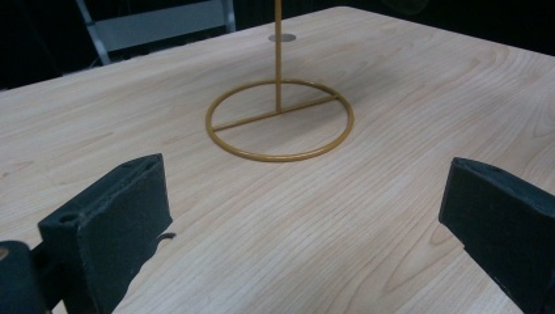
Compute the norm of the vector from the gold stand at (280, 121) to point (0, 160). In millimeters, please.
274 mm
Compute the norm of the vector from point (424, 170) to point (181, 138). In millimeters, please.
231 mm
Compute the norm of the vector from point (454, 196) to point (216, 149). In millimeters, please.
218 mm
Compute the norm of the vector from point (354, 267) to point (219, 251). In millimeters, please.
88 mm
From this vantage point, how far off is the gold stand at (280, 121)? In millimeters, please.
305 mm
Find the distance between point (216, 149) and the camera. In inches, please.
10.7 in
